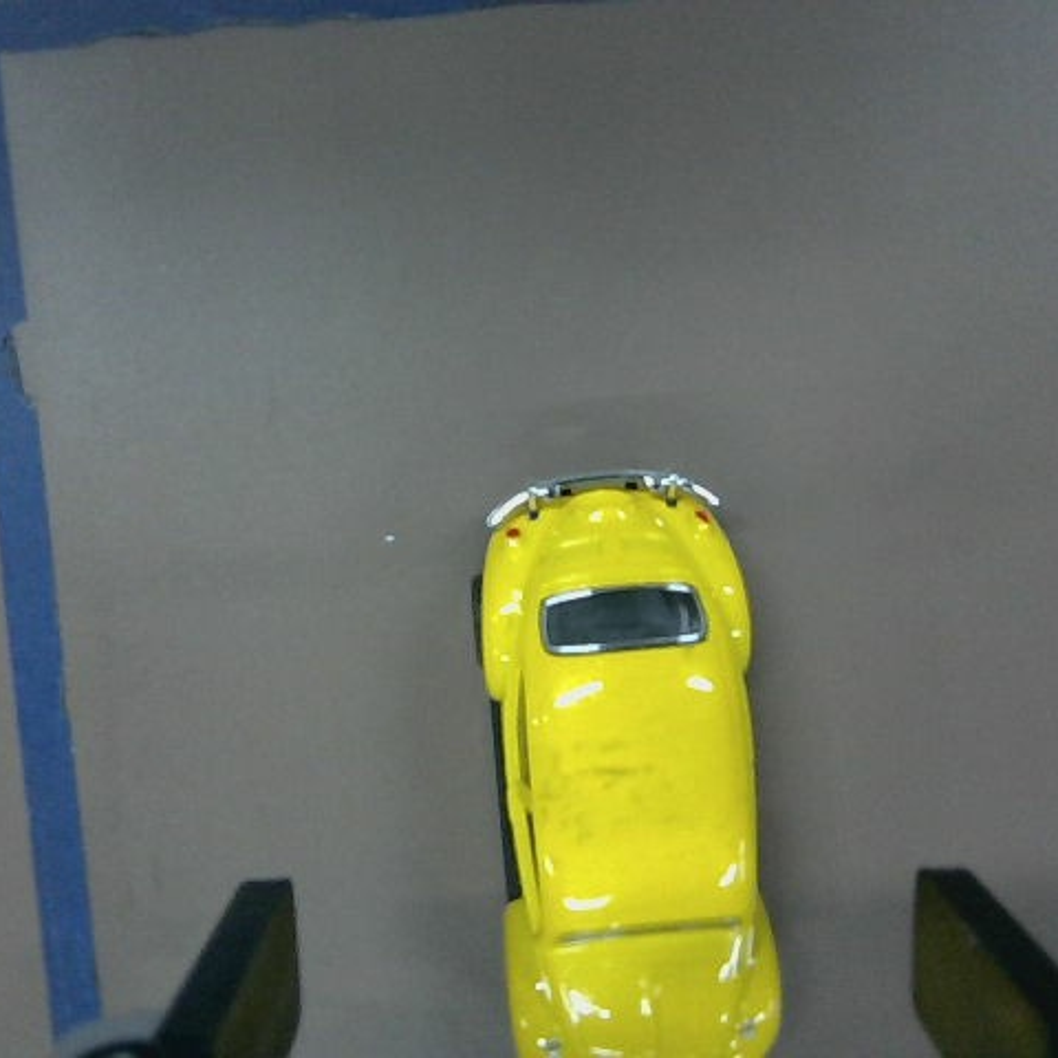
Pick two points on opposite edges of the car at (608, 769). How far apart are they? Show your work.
Physical span ≈ 4.2 cm
Opposite edges: (499, 778), (754, 758)
Apparent span = √((754 - 499)² + (778 - 758)²) = 256 px
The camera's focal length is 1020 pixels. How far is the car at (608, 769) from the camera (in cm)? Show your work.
Depth = focal length · physical span / apparent span = 1020 · 4.2 / 256 = 16.7 cm
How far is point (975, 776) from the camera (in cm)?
19.4
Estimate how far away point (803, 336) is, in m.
0.19
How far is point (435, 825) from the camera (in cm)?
19.4
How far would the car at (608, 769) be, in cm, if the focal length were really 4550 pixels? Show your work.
Depth = focal length · physical span / apparent span = 4550 · 4.2 / 256 = 74.6 cm
